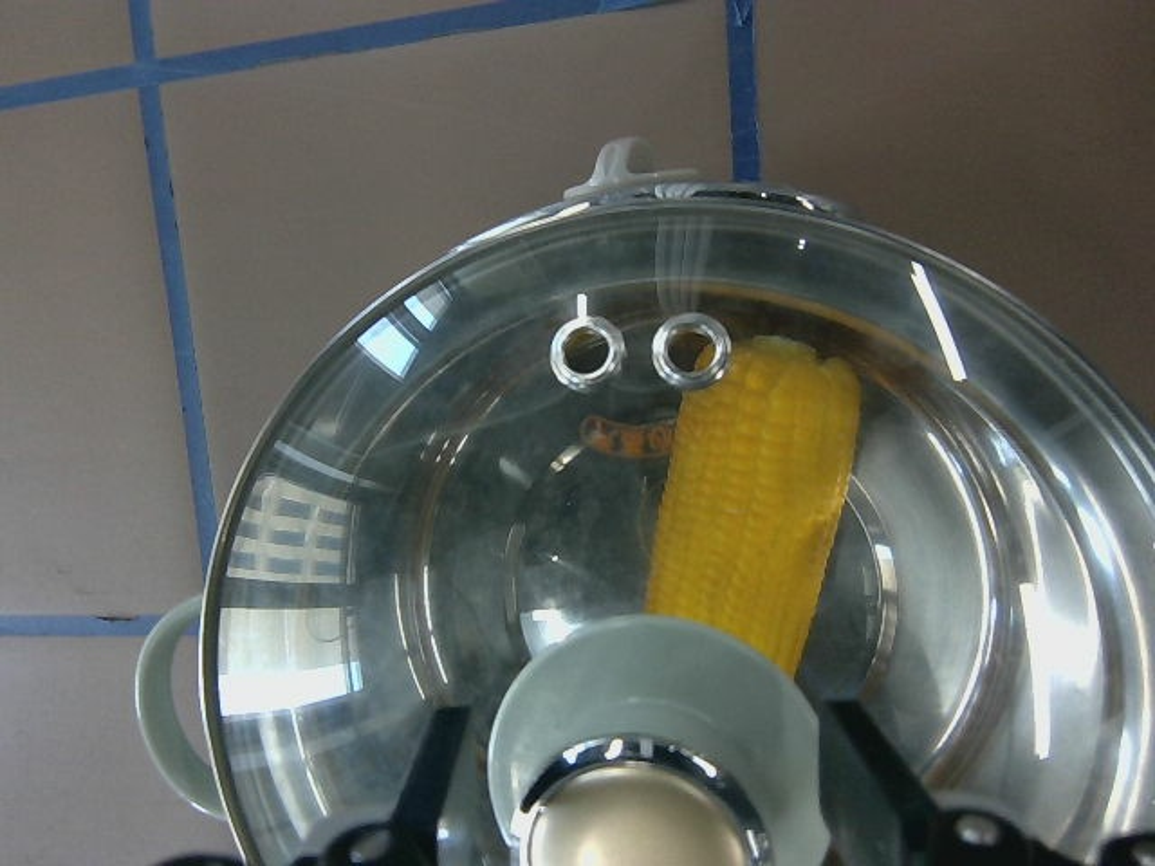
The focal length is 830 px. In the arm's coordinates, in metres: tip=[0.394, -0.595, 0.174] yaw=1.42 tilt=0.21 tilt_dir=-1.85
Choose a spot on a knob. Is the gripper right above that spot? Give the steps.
Knob: at (634, 832)
Going straight down, the gripper lands at: (644, 740)
Offset right in the picture ≈ 0.001 m
Offset up in the picture ≈ -0.008 m
Picture right, in the arm's axes = (cos(yaw), sin(yaw)) = (cos(1.42), sin(1.42)) = (0.150, 0.989)
Picture up, in the arm's axes = (-sin(yaw), cos(yaw)) = (-0.989, 0.150)
Move = offset right × picture right + offset up × picture up = 0.001 × (0.150, 0.989) + (-0.008) × (-0.989, 0.150) = (0.008, 0.000) m
New position = tip + move = (0.394, -0.595) + (0.008, 0.000) = (0.402, -0.595) m
Length of the move = √(0.008² + 0.000²) = 0.008 m
Lined up (within 0.02 m)? 0.008 < 0.02, so yes
